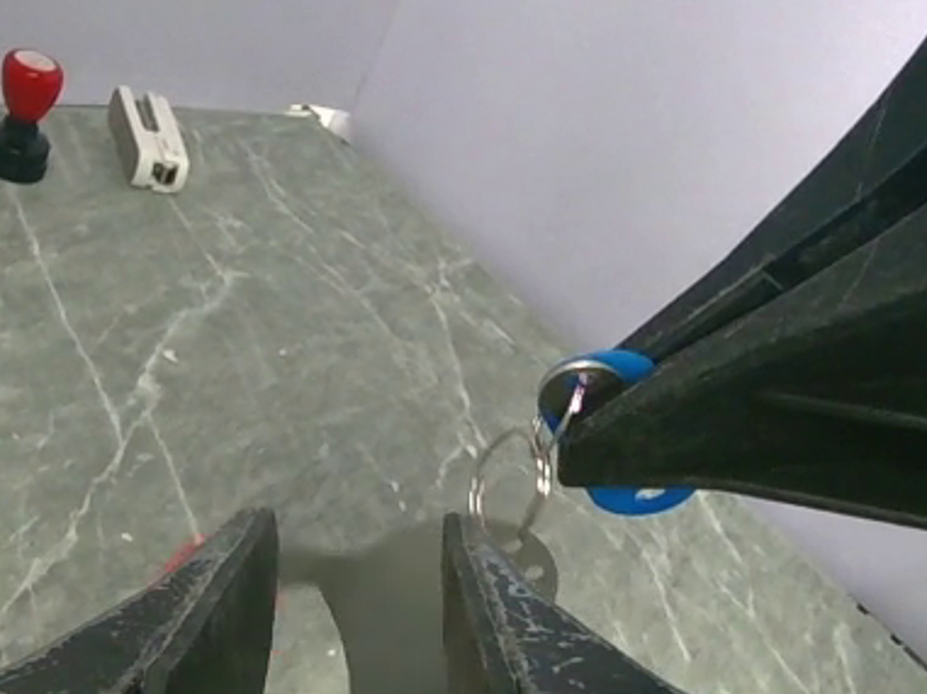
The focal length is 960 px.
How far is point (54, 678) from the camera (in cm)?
8.3
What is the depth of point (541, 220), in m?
0.827
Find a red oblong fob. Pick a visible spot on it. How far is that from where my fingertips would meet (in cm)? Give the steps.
Where the fingertips would meet: at (404, 543), depth ≈ 14.9 cm
Red oblong fob: at (27, 74), depth ≈ 56.3 cm
Forward = object depth - fingertip depth = 56.3 - 14.9 = 41.4 cm
Right of the fingertips ≈ -22.1 cm
Down from the fingertips ≈ -22.6 cm
Straight-line distance = √(forward² + right² + down²) = √(41.4² + (-22.1)² + (-22.6)²) = 52.1 cm
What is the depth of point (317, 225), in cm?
73.3
